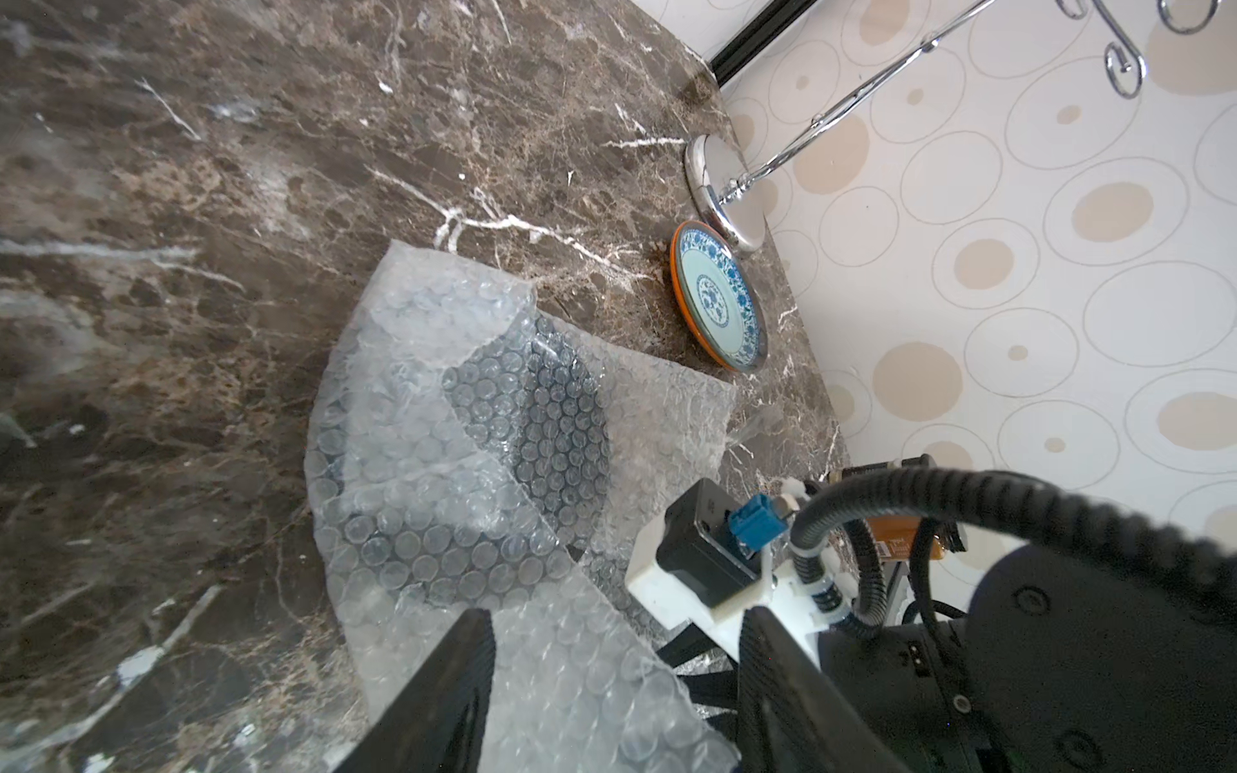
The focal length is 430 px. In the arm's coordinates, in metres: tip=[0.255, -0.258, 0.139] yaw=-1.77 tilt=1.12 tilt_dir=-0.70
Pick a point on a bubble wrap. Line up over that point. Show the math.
Bubble wrap: pixel (504, 441)
Where the gripper would land: (401, 621)
Offset right in the image: about 0.038 m
Offset up in the image: about 0.079 m
Image right, in the arm's axes = (cos(yaw), sin(yaw)) = (cos(-1.77), sin(-1.77)) = (-0.198, -0.980)
Image up, in the arm's axes = (-sin(yaw), cos(yaw)) = (0.980, -0.198)
Move = offset right * image right + offset up * image up = 0.038 * (-0.198, -0.980) + 0.079 * (0.980, -0.198) = (0.070, -0.053) m
New position = tip + move = (0.255, -0.258) + (0.070, -0.053) = (0.325, -0.311) m
Distance to move = sqrt(0.070^2 + (-0.053)^2) = 0.088 m
Lined up to begin with (within 0.02 m)? 0.088 >= 0.02, so no
